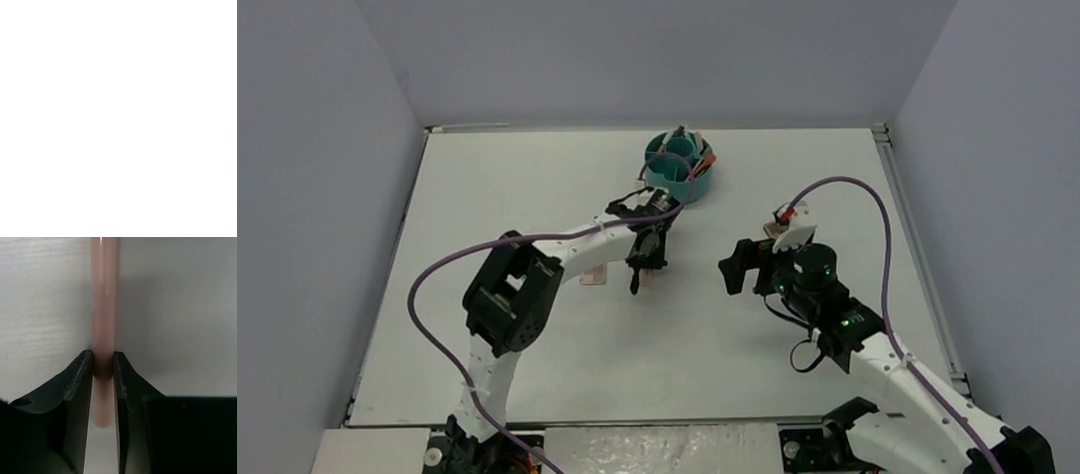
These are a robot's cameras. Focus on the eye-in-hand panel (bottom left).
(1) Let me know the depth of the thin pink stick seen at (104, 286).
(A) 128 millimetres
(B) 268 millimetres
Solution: (A)
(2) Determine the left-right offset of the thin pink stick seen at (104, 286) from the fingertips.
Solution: Right by 1 millimetre
